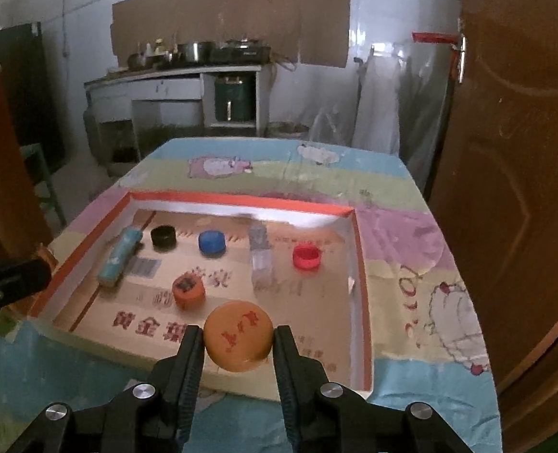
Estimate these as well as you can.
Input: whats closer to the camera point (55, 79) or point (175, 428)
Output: That would be point (175, 428).
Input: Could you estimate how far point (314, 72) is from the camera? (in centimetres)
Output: Depth: 186 centimetres.
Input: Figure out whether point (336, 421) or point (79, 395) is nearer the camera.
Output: Point (336, 421).
